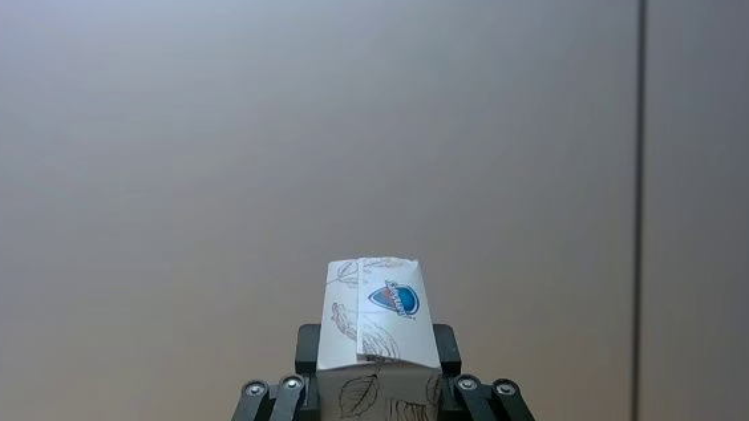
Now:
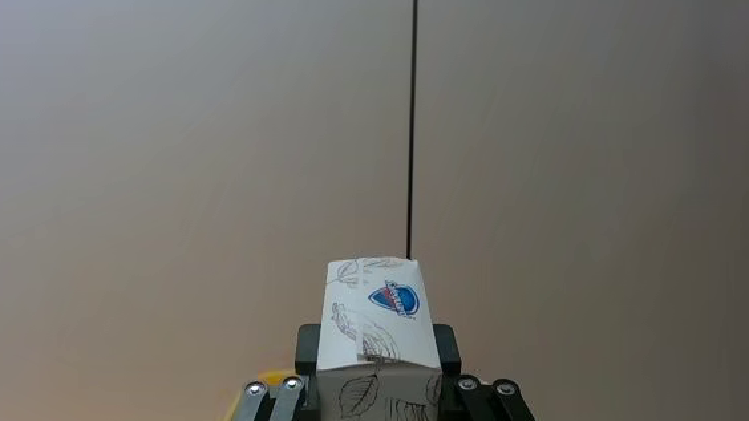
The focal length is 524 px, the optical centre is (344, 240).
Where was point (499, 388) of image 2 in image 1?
on the gripper
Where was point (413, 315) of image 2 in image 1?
moved
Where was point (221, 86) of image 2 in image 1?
[426, 202]
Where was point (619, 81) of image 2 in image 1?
out of view
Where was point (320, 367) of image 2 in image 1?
moved
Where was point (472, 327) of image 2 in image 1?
out of view
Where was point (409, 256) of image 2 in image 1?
[636, 394]
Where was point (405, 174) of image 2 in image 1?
[631, 298]
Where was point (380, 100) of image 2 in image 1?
[600, 216]
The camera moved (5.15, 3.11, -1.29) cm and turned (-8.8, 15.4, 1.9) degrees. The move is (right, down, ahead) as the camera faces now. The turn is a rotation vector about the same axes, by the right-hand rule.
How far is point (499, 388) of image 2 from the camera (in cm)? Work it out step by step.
Match in image 1: it moves with the camera, so can't triangulate
Depth by eye ≈ 15.0 cm
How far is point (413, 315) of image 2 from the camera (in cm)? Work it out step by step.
Match in image 1: it moved, so can't triangulate
Depth by eye ≈ 16.3 cm
